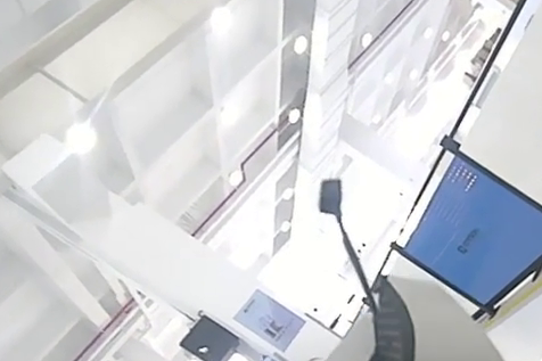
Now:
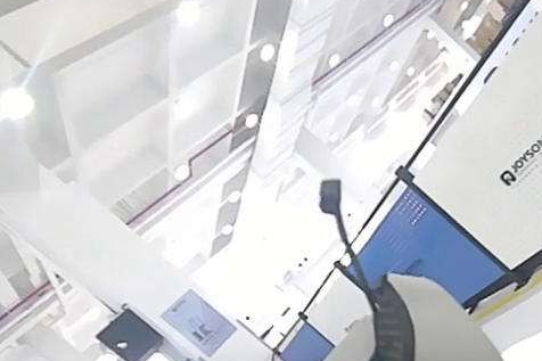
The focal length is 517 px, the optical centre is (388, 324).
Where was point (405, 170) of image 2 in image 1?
[450, 139]
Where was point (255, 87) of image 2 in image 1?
[293, 81]
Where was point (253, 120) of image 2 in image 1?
[295, 115]
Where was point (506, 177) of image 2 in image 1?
out of view
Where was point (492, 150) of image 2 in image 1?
[539, 103]
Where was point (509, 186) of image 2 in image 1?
out of view
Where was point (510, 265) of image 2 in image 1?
out of view
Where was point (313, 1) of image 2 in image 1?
out of view
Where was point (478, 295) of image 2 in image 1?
out of view
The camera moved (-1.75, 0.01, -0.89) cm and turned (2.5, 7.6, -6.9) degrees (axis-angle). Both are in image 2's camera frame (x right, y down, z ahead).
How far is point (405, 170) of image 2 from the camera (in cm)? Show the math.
In image 1: (450, 139)
Lens distortion: small
Without the rotation = (450, 139) rotated by (-2.5, -7.6, 6.9) degrees = (401, 170)
Disparity in x = 401 - 405 = -4 px, too small to triangulate
Depth by eye ≈ 322.5 cm
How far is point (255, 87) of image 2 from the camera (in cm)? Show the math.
In image 1: (293, 81)
Lens distortion: small
Without the rotation = (293, 81) rotated by (-2.5, -7.6, 6.9) degrees = (252, 87)
Disparity in x = 252 - 255 = -3 px, too small to triangulate
Depth by eye ≈ 802.7 cm
